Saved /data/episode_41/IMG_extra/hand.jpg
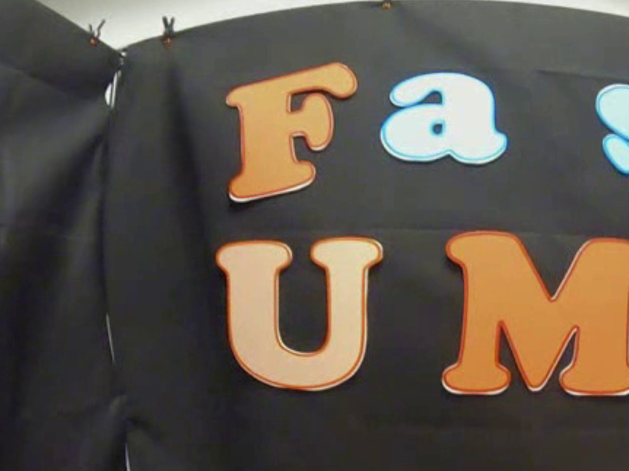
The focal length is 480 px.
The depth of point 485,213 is 78.3cm.
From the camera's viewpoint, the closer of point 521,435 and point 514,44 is point 521,435.
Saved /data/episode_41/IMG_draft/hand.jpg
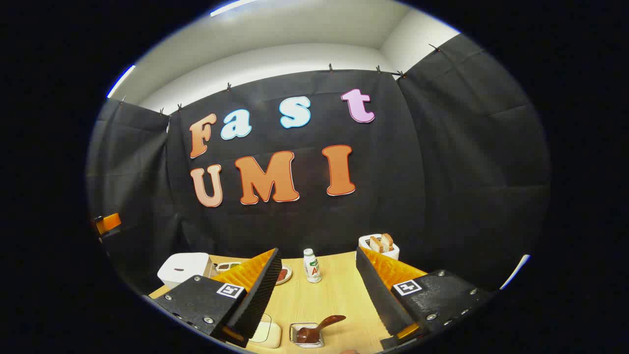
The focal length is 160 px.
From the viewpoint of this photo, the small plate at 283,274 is 59.3cm away.
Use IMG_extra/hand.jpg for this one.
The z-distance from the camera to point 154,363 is 94.0cm.
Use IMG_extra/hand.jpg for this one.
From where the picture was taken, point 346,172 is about 88.2cm away.
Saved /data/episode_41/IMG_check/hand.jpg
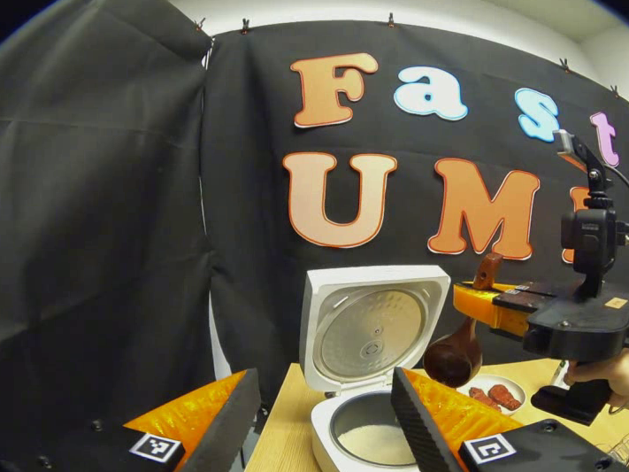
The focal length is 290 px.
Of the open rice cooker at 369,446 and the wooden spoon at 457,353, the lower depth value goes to the wooden spoon.
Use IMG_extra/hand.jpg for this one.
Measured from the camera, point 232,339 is 88.6cm away.
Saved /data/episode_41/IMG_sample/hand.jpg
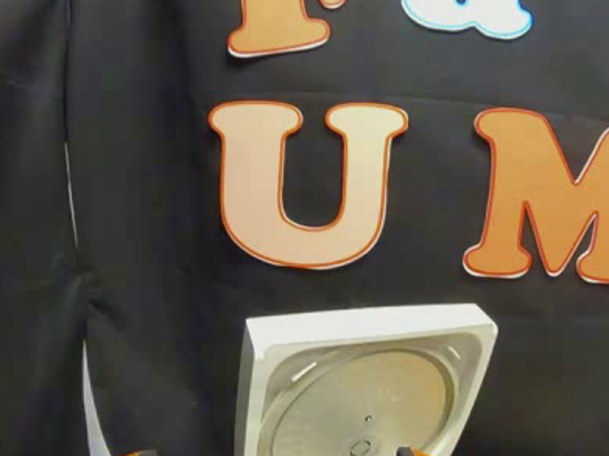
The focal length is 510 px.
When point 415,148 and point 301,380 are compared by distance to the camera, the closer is point 301,380.
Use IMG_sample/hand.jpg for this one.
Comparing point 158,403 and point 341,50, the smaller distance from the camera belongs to point 341,50.
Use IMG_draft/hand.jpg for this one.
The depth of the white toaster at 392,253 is 42.9cm.
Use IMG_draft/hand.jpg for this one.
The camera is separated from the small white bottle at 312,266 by 51.2cm.
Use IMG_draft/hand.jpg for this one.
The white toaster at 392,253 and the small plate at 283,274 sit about 48.2cm from each other.
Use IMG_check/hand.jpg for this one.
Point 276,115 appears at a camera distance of 83.9cm.
